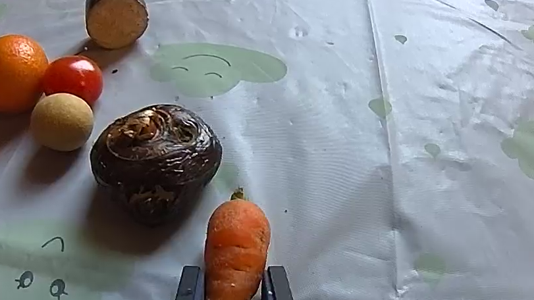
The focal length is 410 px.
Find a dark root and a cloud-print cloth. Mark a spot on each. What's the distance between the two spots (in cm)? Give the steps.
Dark root: pixel (157, 170), depth ≈ 13.2 cm
Cloud-print cloth: pixel (465, 123), depth ≈ 16.4 cm
Gap across the image ≈ 13.4 cm
Depth gap = 16.4 − 13.2 = 3.2 cm
Total distance = √(gap across the image² + depth gap²) = √(13.4² + 3.2²) = 13.8 cm
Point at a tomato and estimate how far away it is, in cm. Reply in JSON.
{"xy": [74, 78], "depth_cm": 17.5}
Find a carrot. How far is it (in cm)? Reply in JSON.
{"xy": [234, 274], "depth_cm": 11.7}
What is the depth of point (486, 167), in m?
0.148
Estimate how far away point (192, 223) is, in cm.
14.4
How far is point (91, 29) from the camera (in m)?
0.204
